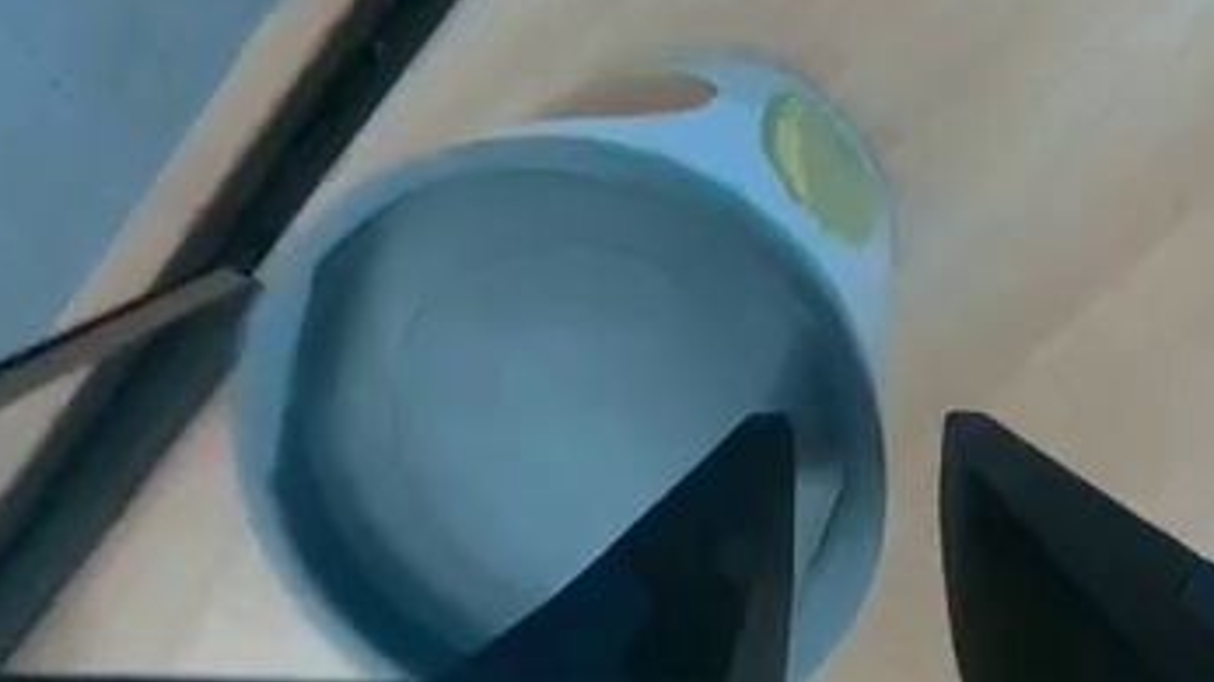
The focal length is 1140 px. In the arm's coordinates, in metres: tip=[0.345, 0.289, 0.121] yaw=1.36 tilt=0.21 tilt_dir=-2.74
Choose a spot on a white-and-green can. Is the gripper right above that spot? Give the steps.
White-and-green can: pixel (572, 410)
Where the gripper would land: (862, 441)
Offset right in the picture ≈ -0.031 m
Offset up in the picture ≈ 0.001 m
Picture right, in the arm's axes = (cos(yaw), sin(yaw)) = (cos(1.36), sin(1.36)) = (0.209, 0.978)
Picture up, in the arm's axes = (-sin(yaw), cos(yaw)) = (-0.978, 0.209)
Move = offset right × picture right + offset up × picture up = -0.031 × (0.209, 0.978) + 0.001 × (-0.978, 0.209) = (-0.007, -0.030) m
New position = tip + move = (0.345, 0.289) + (-0.007, -0.030) = (0.338, 0.259) m
Length of the move = √((-0.007)² + (-0.030)²) = 0.031 m
Lined up (within 0.02 m)? 0.031 ≥ 0.02, so no
